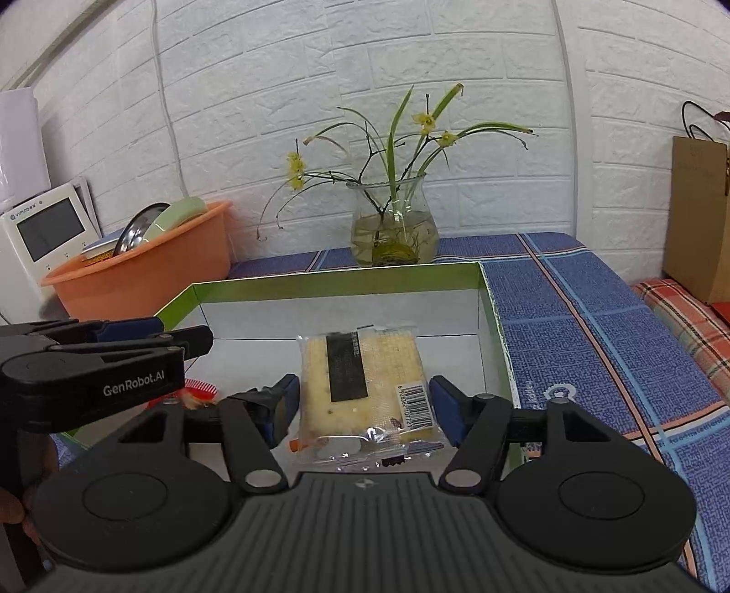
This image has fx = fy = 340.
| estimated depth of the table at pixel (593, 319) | 11 inches |
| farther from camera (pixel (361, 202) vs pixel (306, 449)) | pixel (361, 202) |
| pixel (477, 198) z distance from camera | 19 inches |
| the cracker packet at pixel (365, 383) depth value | 5 inches |
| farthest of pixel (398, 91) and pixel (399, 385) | pixel (398, 91) |
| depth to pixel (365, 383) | 5 inches |
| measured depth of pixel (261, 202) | 21 inches |
